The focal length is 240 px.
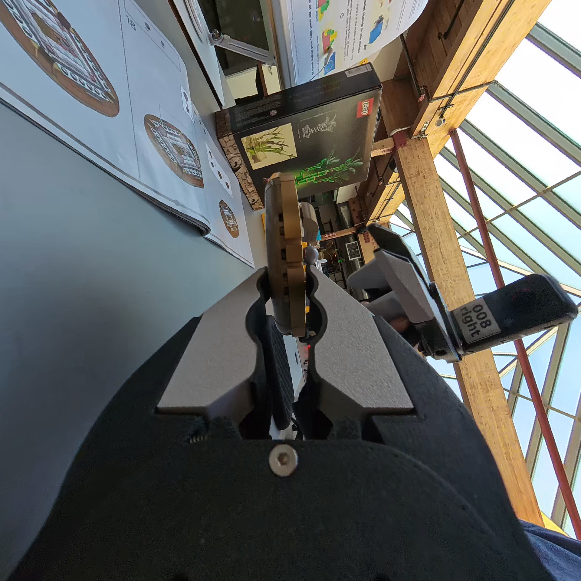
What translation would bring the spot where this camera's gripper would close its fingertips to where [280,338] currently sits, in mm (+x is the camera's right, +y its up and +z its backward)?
(-18, -106, -314)

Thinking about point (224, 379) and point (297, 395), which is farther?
point (297, 395)

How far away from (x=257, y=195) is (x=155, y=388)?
1.648 ft

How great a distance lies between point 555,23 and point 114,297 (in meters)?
5.413

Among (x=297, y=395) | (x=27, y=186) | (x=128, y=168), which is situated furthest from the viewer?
(x=297, y=395)

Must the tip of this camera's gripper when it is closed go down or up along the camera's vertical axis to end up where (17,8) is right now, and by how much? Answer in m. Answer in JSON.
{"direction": "up", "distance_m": 0.111}

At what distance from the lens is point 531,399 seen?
14.071 ft

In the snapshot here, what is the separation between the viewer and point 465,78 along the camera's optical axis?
3.382m

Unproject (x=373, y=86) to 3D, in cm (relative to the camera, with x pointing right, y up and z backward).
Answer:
(12.4, 30.4, -36.3)

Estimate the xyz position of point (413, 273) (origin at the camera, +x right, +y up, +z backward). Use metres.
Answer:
(0.081, 0.011, -0.161)

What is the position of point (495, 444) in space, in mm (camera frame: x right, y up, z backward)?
(3195, -2397, -3805)

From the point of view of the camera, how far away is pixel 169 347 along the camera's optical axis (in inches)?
3.20

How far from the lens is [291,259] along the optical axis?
4.48 inches

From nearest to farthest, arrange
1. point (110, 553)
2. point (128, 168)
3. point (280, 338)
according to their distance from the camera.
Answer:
point (110, 553), point (128, 168), point (280, 338)

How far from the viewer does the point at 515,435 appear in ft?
12.393

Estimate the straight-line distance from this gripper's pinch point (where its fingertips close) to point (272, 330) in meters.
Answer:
0.263

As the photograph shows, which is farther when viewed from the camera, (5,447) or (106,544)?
(5,447)

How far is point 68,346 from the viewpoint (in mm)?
100

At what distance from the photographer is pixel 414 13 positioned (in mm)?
459

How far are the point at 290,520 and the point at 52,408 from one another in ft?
0.327

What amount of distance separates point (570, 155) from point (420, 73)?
268.9cm

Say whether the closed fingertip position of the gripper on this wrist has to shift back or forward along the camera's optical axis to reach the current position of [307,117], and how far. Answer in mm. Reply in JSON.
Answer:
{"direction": "forward", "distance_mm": 230}

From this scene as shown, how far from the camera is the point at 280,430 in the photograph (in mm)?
381

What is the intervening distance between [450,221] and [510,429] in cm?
351.3

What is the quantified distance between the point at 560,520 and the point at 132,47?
702.3cm

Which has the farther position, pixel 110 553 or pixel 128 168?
pixel 128 168

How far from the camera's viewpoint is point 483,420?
387.2cm
